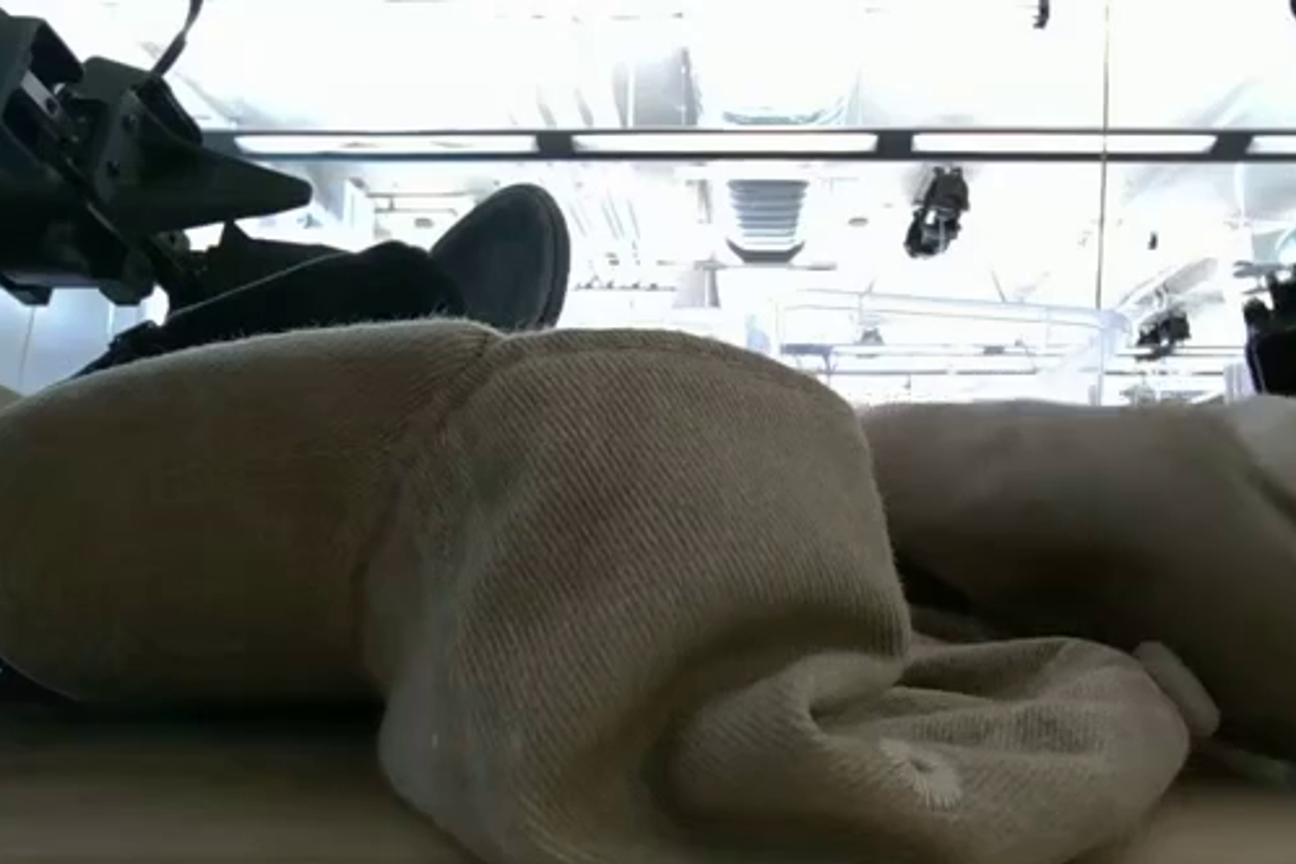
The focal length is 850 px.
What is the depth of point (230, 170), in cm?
36.6
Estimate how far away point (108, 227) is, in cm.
34.7
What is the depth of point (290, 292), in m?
0.41
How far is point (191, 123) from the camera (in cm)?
43.1
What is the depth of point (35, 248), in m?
0.37
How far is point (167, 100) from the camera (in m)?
0.41
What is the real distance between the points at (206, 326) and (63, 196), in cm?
7.6
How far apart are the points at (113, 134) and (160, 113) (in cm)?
8.1
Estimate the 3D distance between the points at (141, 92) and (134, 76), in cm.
0.7
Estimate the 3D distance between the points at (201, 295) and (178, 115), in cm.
9.1
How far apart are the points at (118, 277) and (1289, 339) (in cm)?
51.7
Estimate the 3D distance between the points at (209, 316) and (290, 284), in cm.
4.1
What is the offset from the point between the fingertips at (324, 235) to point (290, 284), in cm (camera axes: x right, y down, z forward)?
-2.5, 2.0, 1.6
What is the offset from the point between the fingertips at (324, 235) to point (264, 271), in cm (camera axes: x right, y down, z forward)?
-4.0, 1.2, 2.1
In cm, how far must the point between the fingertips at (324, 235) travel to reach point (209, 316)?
7.3
